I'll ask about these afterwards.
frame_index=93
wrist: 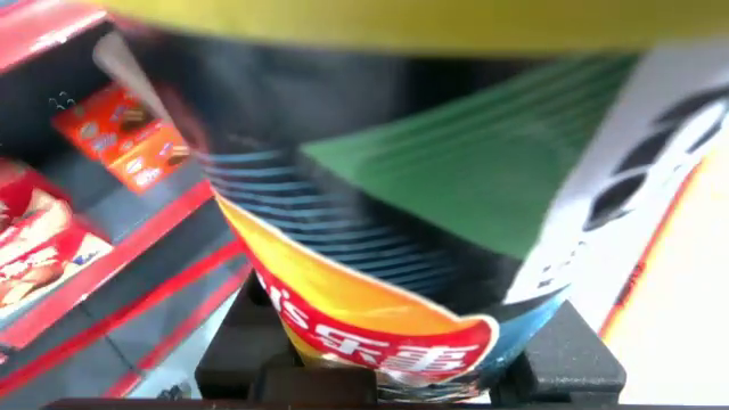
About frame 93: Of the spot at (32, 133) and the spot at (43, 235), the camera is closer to the spot at (43, 235).
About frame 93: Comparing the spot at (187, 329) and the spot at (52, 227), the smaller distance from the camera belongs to the spot at (52, 227).
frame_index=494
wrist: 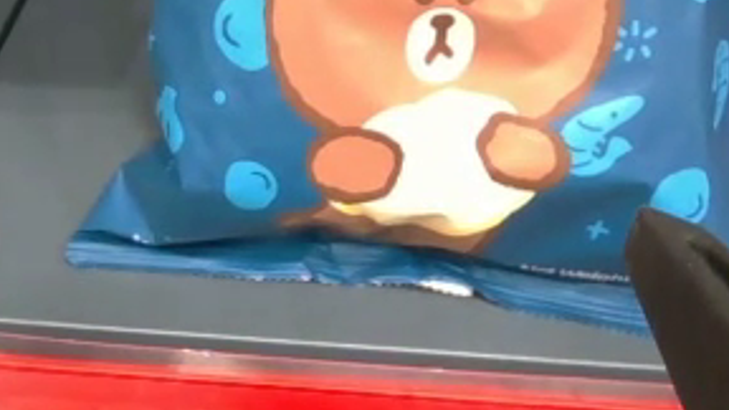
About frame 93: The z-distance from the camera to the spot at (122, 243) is 62.0 cm.
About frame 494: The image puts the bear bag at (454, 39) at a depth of 18.2 cm.
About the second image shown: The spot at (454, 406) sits 21.1 cm from the camera.
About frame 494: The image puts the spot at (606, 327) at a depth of 22.1 cm.
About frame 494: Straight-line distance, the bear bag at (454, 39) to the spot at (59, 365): 12.7 cm.
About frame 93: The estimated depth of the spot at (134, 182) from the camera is 62.3 cm.
